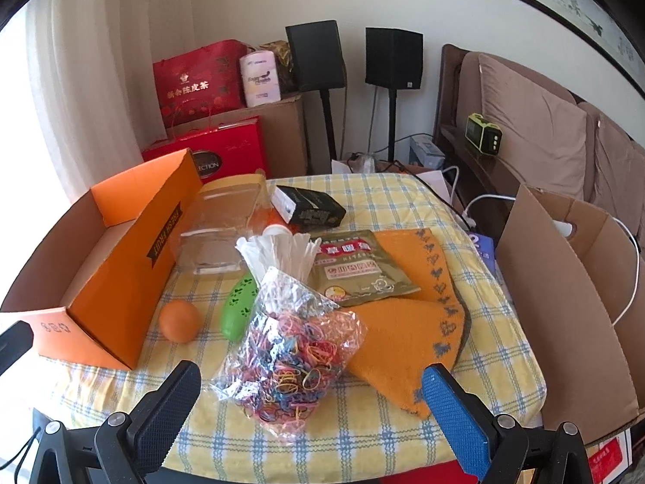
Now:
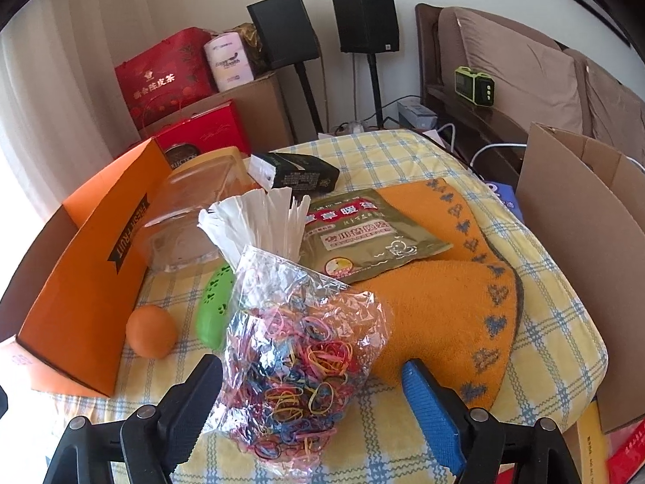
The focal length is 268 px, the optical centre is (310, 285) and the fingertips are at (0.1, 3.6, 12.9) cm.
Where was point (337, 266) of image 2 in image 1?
[334, 292]
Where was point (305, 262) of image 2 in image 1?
[311, 284]
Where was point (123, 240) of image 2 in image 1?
[159, 241]
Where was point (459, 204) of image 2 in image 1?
[437, 254]
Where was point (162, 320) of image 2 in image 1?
[190, 313]
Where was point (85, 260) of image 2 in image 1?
[129, 254]
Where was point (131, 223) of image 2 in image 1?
[166, 226]
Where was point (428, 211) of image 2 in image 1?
[410, 257]
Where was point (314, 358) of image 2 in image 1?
[310, 351]
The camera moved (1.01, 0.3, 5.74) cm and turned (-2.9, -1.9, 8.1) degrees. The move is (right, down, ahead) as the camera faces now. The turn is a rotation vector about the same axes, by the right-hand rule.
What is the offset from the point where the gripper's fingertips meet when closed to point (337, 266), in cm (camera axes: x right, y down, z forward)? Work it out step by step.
Match in image 1: (334, 292)
Lens distortion: small
Corrected for the turn = (334, 292) rotated by (2.9, 1.9, -8.1) degrees = (343, 274)
Parallax in y = 274 − 266 = 8 px, too small to triangulate
Depth ≈ 15.8 cm
Right of the camera = (x − centre x) × depth ÷ focal length = (337 − 310) × 15.8 ÷ 268 = 1.6 cm
Down from the camera = (y − centre y) × depth ÷ focal length = (266 − 285) × 15.8 ÷ 268 = -1.1 cm
From the fingertips = (right, down, depth) − fingertips = (1.6, -1.1, 15.8) − (0.1, 3.6, 12.9) = (1.5, -4.7, 2.9) cm
If I closed now, would that point be between the fingertips? no
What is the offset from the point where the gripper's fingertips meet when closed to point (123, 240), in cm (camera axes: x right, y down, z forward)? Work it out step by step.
Match in image 1: (159, 241)
Lens distortion: too large to triangulate
Depth ≈ 19.4 cm
Right of the camera ≈ -16.6 cm
Down from the camera ≈ -4.0 cm
From the fingertips = (right, down, depth) − fingertips = (-16.6, -4.0, 19.4) − (0.1, 3.6, 12.9) = (-16.7, -7.6, 6.5) cm
If I closed now, would that point be between the fingertips? no
